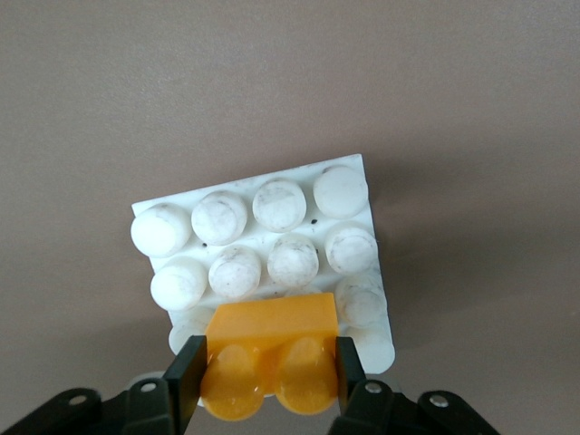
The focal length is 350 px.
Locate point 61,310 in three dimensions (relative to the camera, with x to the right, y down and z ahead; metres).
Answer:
(-0.140, 0.054, 0.210)

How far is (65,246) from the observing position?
200 millimetres

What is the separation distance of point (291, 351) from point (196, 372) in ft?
0.13

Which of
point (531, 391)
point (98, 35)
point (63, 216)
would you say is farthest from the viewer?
point (531, 391)

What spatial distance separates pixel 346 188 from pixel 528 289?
0.14 m

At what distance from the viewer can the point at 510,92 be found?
7.15 inches

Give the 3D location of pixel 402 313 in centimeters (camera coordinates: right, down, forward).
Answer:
(6.7, 5.6, 21.3)

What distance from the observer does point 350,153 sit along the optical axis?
0.19m

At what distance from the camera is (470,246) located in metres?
0.20

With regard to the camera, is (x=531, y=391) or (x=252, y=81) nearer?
(x=252, y=81)

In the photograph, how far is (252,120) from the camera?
18.4 centimetres

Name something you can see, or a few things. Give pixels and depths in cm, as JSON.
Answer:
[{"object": "yellow block", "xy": [272, 334], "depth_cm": 14.8}]

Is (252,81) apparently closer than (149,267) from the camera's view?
Yes

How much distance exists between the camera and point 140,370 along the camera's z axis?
22.1cm

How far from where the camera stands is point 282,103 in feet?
0.60

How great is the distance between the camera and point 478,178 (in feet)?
0.63

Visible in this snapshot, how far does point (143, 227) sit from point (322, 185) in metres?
0.09

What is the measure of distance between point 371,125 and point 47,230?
0.621 feet
